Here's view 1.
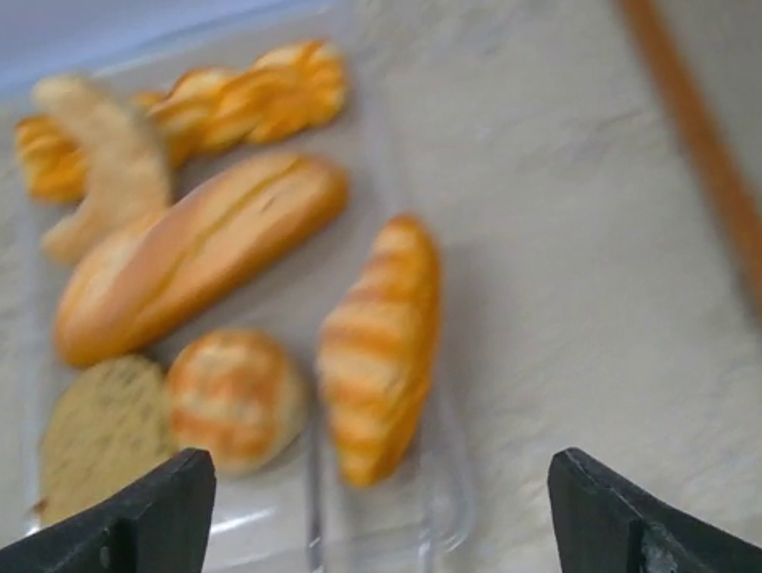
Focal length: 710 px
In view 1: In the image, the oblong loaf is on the left.
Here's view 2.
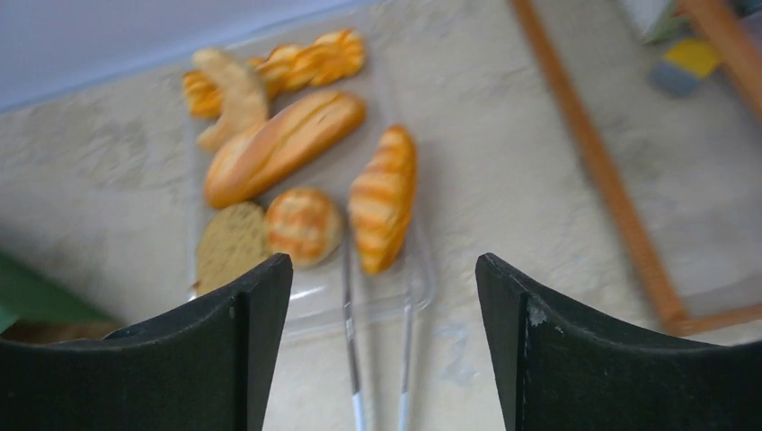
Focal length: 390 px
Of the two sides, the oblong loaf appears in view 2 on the left.
